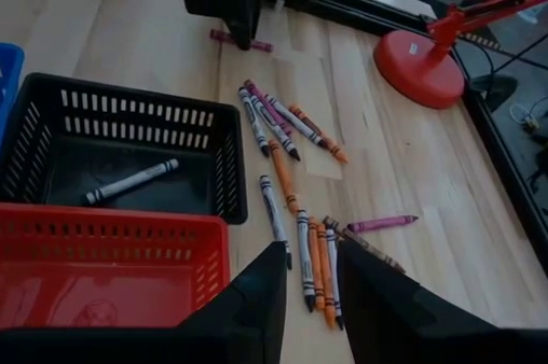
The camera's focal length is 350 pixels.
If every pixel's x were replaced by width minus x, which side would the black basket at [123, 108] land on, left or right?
right
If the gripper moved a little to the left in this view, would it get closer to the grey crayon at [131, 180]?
yes
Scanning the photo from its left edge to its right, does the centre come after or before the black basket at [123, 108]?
after
